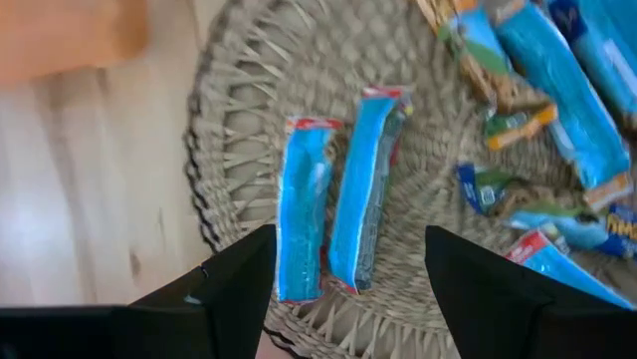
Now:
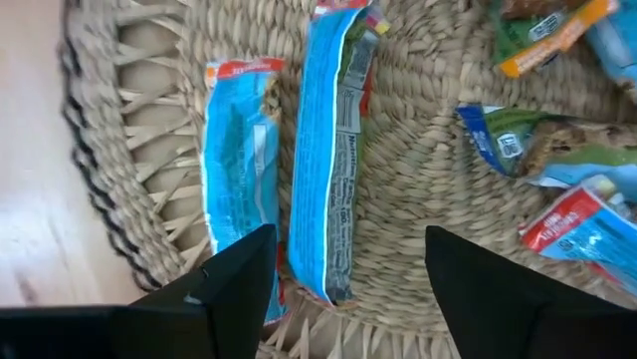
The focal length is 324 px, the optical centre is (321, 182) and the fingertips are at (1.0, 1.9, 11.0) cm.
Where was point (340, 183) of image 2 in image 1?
[371, 209]
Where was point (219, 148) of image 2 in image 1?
[293, 175]
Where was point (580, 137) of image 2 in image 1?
[535, 195]
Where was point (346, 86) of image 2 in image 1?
[382, 145]
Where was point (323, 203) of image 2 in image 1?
[359, 221]
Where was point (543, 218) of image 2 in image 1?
[512, 250]
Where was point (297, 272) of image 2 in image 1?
[333, 267]
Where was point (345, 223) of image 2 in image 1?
[372, 235]
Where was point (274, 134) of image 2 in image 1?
[329, 170]
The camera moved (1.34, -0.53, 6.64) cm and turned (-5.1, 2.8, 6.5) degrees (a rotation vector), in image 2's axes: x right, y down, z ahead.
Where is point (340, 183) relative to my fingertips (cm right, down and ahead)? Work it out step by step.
Same point in image 1: (371, 209)
Lens distortion: small
Corrected for the turn = (371, 209) rotated by (5.1, -2.8, -6.5) degrees = (356, 175)
Shift in x = 356 - 340 = 16 px
Pixels from centre = 356 - 321 = 35 px
Depth = (focal length * move right - pixels from centre * move ahead) / shift = (324 * 1.34 - 35 * 6.64) / 16 = (434.16 - 232.4) / 16 = 201.76 / 16 = 12.6 cm
Right of the camera = (x - centre x) * depth / focal length = (340 - 321) * 12.6 / 324 = 0.7 cm
Down from the camera = (y - centre y) * depth / focal length = (183 - 182) * 12.6 / 324 = 0.0 cm
Offset = (right, down, depth) - fingertips = (0.7, 0.0, 12.6) - (1.0, 1.9, 11.0) = (-0.3, -1.9, 1.6) cm
Between the fingers? no
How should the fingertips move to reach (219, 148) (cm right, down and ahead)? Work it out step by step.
Same point in image 1: (293, 175)
Lens distortion: small
Corrected for the turn = (293, 175) rotated by (5.1, -2.8, -6.5) degrees = (275, 150)
Shift in x = 275 - 219 = 56 px
Pixels from centre = 275 - 321 = -46 px
Depth = (focal length * move right - pixels from centre * move ahead) / shift = (324 * 1.34 - (-46) * 6.64) / 56 = (434.16 - (-305.44)) / 56 = 739.6 / 56 = 13.2 cm
Right of the camera = (x - centre x) * depth / focal length = (219 - 321) * 13.2 / 324 = -4.2 cm
Down from the camera = (y - centre y) * depth / focal length = (148 - 182) * 13.2 / 324 = -1.4 cm
Offset = (right, down, depth) - fingertips = (-4.2, -1.4, 13.2) - (1.0, 1.9, 11.0) = (-5.2, -3.3, 2.2) cm
Between the fingers? no
